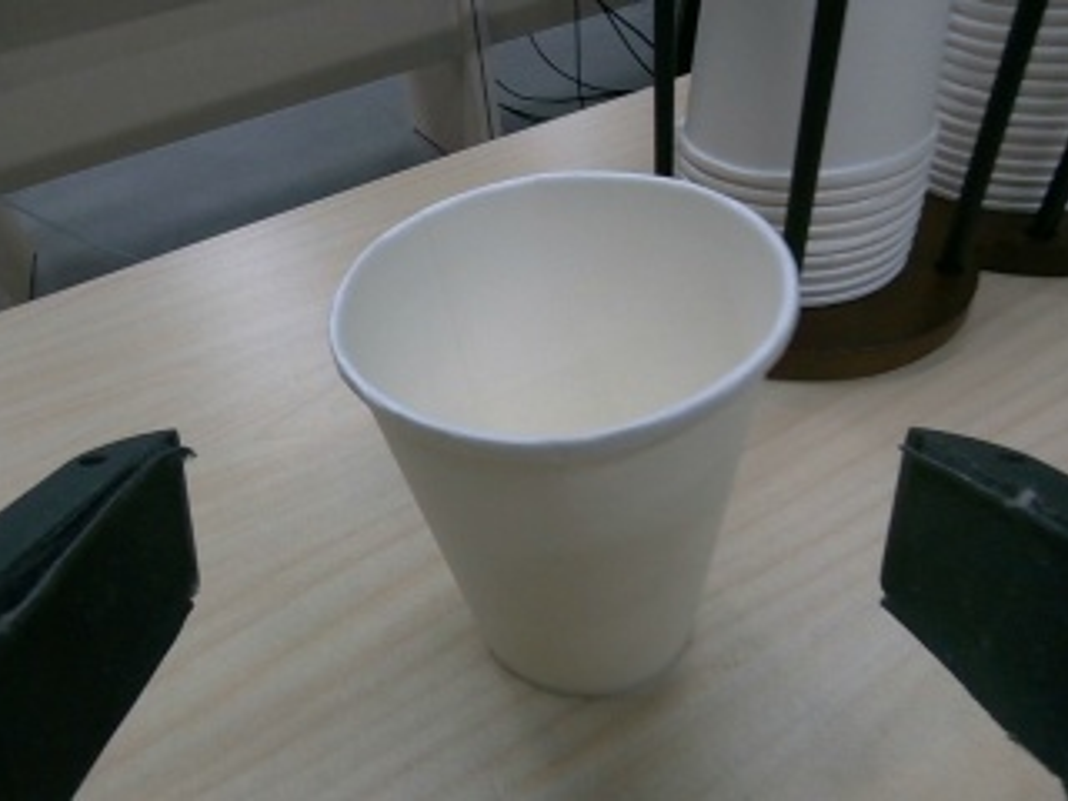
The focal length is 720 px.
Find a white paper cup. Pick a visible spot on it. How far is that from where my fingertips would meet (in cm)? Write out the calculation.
Where the fingertips would meet: at (546, 442), depth ~ 11.2 cm
White paper cup: at (572, 415), depth ~ 16.2 cm
Ahead = object depth - fingertip depth = 16.2 - 11.2 = 5.0 cm
Right of the fingertips ~ 1.1 cm
Down from the fingertips ~ -0.3 cm
Distance = sqrt(ahead**2 + right**2 + down**2) = sqrt(5.0**2 + 1.1**2 + (-0.3)**2) = 5.1 cm
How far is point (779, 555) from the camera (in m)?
0.173
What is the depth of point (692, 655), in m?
0.157
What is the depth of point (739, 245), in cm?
11.9
